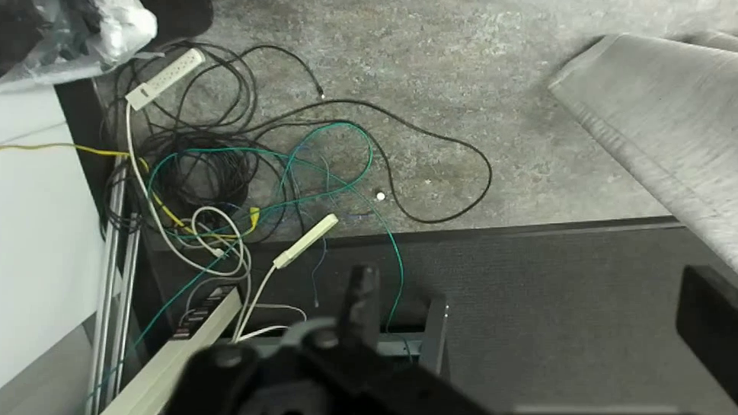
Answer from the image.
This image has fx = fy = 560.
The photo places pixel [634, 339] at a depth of 6 ft.
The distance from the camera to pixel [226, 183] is 6 ft.
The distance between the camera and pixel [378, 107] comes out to 5 ft.
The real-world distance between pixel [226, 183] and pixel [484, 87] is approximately 3 ft.
